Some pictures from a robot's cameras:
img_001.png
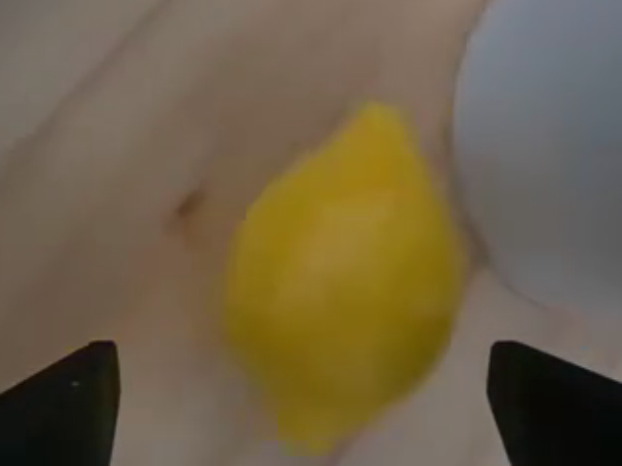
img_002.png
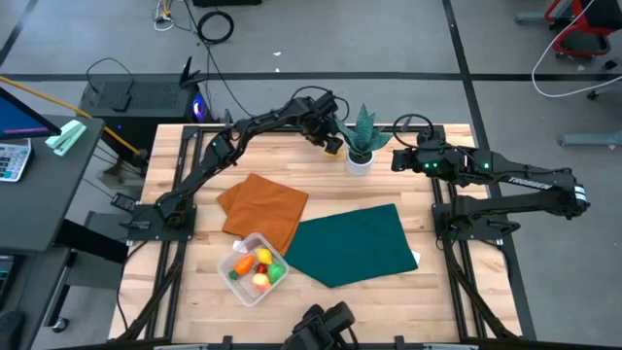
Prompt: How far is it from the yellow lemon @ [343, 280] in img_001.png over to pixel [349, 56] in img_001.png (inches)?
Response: Somewhere around 2.2 in.

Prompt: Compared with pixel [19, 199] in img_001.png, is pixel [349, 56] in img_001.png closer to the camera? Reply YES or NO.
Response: NO

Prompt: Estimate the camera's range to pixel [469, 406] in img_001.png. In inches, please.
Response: Close to 6.5 in.

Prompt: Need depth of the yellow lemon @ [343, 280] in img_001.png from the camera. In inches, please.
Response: The depth is 4.6 in.

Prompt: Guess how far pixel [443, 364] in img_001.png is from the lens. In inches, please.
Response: Roughly 6.3 in from the viewpoint.

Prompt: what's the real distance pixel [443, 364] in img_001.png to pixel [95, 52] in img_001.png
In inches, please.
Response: approx 4.2 in

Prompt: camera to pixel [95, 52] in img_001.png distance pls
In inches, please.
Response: Roughly 4.7 in.

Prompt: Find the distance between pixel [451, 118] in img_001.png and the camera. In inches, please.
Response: Pixel [451, 118] in img_001.png sits about 6.2 in away.

